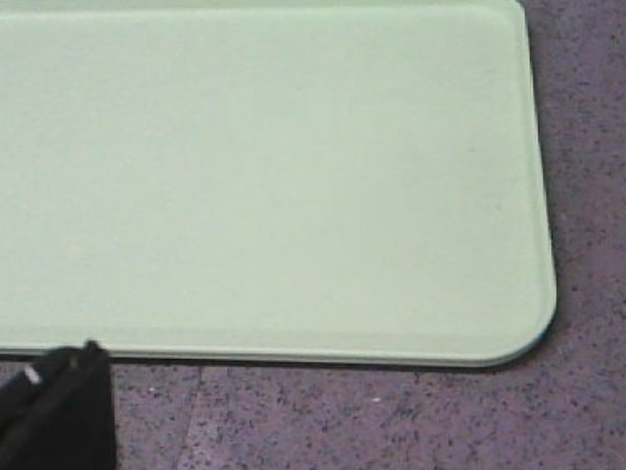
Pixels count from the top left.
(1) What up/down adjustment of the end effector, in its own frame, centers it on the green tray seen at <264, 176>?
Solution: Down by 7.4 centimetres.
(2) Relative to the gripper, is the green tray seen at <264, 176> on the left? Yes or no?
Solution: yes
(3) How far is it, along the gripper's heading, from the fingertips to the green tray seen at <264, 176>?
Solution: Approximately 28.7 centimetres.
